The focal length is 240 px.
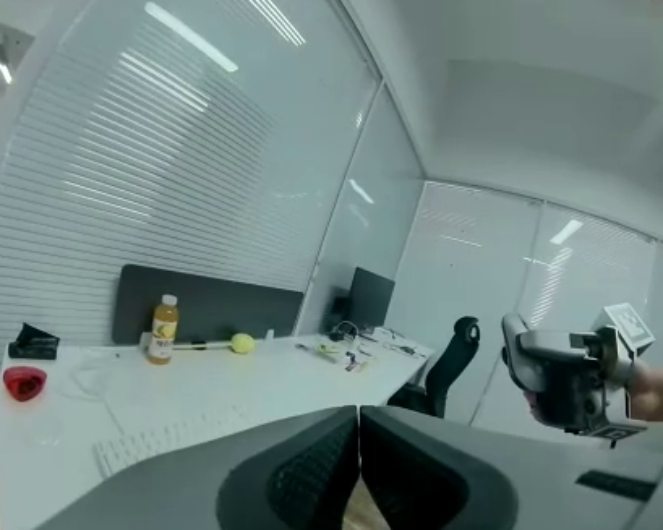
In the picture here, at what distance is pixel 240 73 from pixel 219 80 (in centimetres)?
8.4

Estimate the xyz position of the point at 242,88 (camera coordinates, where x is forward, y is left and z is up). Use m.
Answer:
(0.709, 0.302, 0.581)

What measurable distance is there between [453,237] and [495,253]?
0.404 meters

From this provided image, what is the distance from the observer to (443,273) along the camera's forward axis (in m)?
2.043

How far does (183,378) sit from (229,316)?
0.315m

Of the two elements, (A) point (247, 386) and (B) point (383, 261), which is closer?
(A) point (247, 386)

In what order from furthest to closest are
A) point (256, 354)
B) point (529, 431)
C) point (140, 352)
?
point (529, 431)
point (256, 354)
point (140, 352)

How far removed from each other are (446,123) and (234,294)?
2600 mm

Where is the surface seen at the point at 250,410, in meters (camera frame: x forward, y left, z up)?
(0.555, 0.215, -0.367)

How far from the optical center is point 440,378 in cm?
150.7

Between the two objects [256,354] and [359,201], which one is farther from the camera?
[359,201]

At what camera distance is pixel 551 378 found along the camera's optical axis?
0.189 m

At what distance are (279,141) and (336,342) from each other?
0.979 metres

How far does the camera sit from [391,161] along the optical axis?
64.48 inches

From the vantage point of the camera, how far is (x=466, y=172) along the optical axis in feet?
6.795

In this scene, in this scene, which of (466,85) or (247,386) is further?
(466,85)

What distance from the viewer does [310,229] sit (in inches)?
45.83

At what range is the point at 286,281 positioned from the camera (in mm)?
1119

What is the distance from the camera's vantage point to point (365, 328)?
1558mm

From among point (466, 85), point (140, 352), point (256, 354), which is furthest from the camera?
point (466, 85)

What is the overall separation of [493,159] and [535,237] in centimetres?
84.6

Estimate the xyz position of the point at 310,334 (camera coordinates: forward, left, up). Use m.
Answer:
(1.358, 0.124, -0.395)

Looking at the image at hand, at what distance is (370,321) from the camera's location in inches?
62.45
